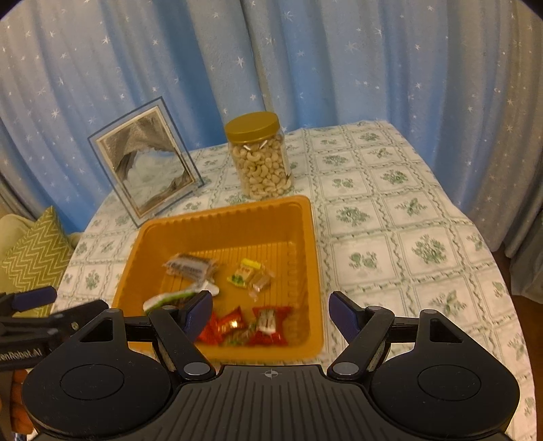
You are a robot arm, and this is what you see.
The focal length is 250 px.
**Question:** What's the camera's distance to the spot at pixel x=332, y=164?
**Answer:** 49.6cm.

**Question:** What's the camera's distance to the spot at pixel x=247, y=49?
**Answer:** 50.0cm.

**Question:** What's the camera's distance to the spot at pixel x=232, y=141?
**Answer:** 39.3cm.

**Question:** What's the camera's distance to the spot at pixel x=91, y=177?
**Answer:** 78.4cm.

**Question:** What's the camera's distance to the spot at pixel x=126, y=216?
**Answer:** 53.6cm.

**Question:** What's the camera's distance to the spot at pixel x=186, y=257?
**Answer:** 37.1cm.

